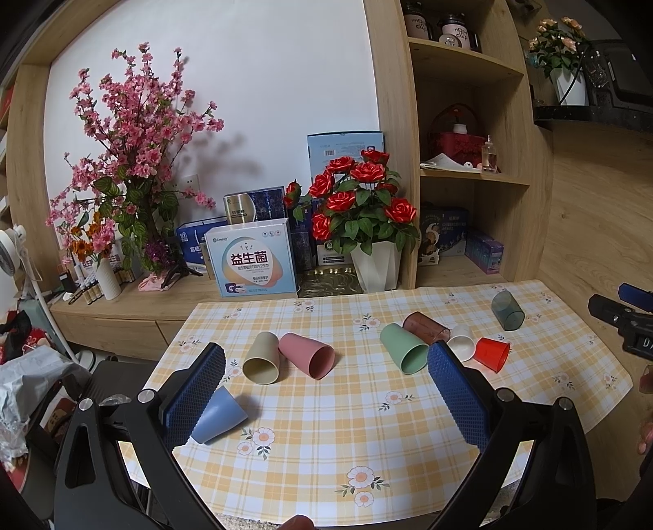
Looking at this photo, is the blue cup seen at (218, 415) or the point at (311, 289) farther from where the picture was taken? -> the point at (311, 289)
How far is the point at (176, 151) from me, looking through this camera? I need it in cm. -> 86.9 cm
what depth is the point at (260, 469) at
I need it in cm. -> 28.9 cm
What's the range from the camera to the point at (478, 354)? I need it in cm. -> 42.5 cm
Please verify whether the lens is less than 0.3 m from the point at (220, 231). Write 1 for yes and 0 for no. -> 0
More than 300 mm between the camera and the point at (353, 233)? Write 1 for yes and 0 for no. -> 1
